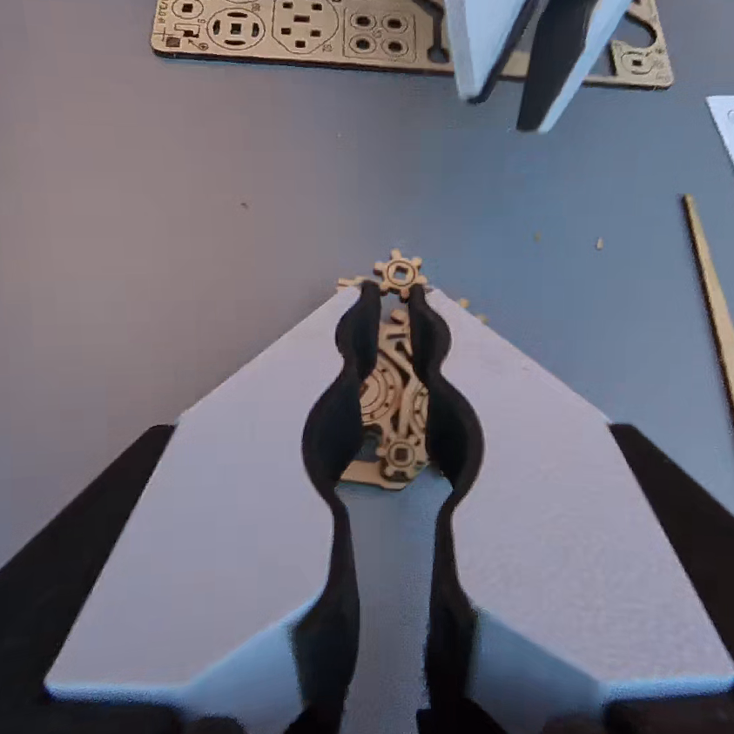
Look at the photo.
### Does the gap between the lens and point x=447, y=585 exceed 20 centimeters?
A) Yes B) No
B) No

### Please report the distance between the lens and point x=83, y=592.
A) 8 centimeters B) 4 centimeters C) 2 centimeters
A) 8 centimeters

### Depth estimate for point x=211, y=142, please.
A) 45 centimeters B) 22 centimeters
B) 22 centimeters

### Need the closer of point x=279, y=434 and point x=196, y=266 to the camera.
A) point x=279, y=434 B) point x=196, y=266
A) point x=279, y=434

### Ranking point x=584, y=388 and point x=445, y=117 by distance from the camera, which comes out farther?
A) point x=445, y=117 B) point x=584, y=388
A) point x=445, y=117

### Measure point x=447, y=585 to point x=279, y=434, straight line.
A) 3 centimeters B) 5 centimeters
A) 3 centimeters

